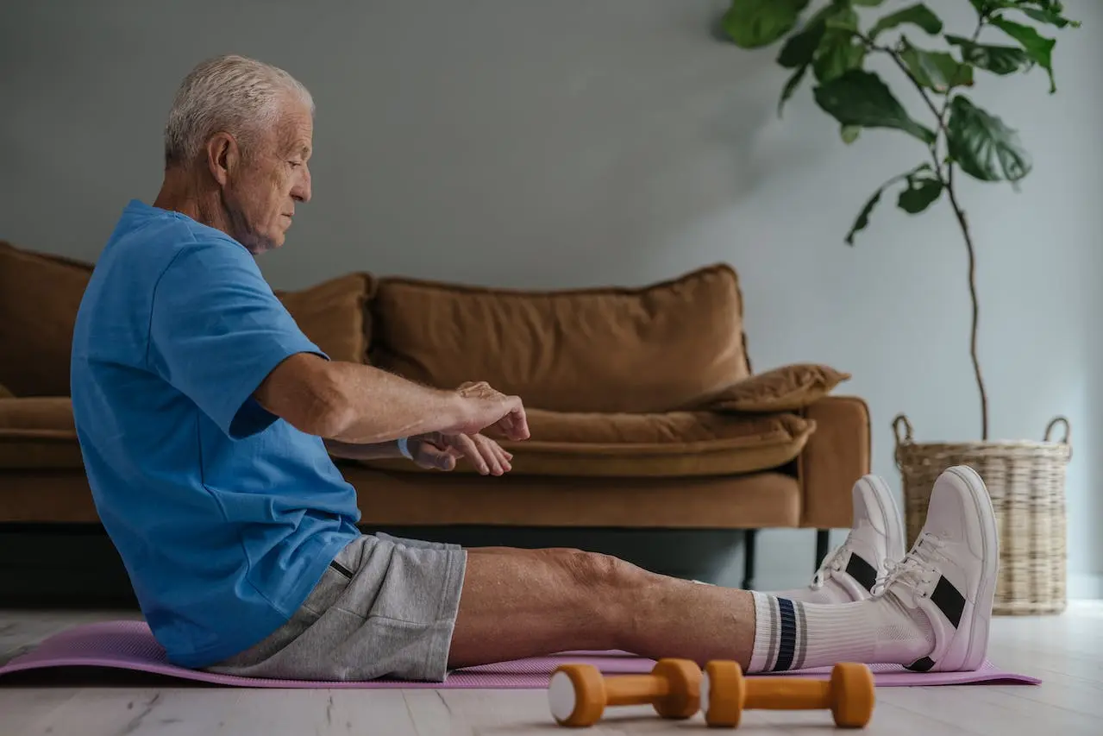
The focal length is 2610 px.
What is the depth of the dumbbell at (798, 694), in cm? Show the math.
Endpoints: (701, 694), (874, 695)
Real size: about 19.8 cm
Size in pixels = sqrt((874 - 701)^2 + (695 - 694)^2) = 173 px
Distance from the camera = focal length * real size / size in pixels = 2610 * 19.8 / 173 = 298.7 cm
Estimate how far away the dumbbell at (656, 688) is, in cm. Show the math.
Endpoints: (548, 696), (700, 689)
Real size: about 17.4 cm
Size in pixels = sqrt((700 - 548)^2 + (696 - 689)^2) = 152 px
Distance from the camera = focal length * real size / size in pixels = 2610 * 17.4 / 152 = 298.8 cm
